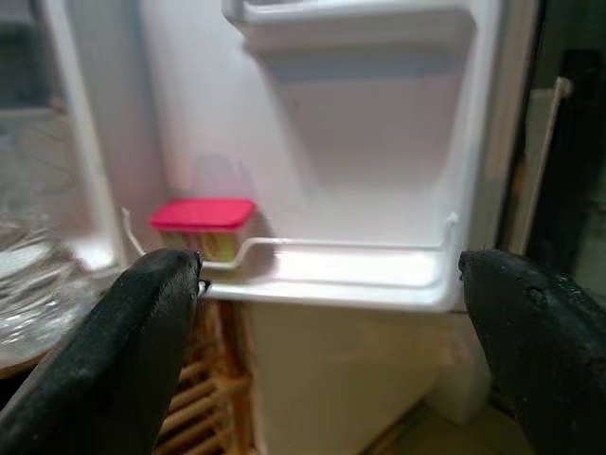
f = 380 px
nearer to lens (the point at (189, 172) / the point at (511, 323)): the point at (511, 323)
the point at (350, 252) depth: 34.1 centimetres
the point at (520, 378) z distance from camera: 7.5 centimetres
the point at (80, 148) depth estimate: 34.6 centimetres
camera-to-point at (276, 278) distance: 33.6 centimetres
